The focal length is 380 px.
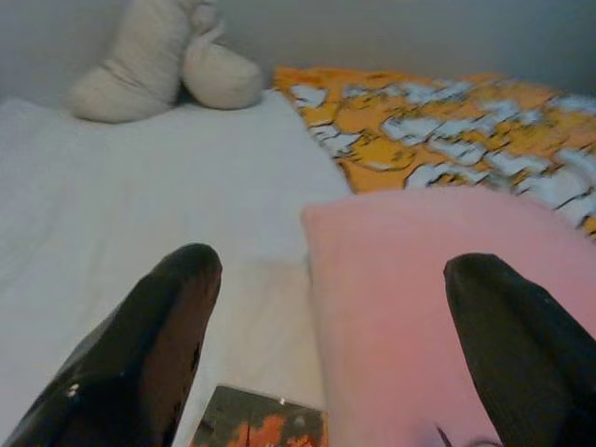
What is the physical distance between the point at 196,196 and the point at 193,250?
531 mm

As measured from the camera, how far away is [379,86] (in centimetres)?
107.4

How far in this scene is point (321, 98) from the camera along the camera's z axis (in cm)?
97.2

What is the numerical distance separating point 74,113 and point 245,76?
1.365 ft

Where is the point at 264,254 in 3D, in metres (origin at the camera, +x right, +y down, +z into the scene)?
(-0.047, 0.037, 0.478)

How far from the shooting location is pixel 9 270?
456 millimetres

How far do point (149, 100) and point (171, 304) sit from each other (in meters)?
0.958

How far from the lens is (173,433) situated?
0.244 ft

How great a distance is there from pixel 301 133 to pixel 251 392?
61.7cm

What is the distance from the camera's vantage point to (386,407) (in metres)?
0.192

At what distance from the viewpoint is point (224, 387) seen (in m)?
0.315

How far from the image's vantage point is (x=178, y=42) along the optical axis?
2.932ft

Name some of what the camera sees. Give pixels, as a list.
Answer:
- pink pillow [419,297]

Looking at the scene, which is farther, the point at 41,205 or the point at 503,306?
the point at 41,205

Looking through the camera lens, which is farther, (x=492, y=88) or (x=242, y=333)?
(x=492, y=88)

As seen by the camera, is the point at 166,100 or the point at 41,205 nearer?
the point at 41,205

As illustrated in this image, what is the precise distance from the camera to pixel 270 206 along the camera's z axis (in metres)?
0.580

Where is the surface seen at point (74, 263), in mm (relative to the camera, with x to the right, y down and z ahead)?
(-282, 47, 469)
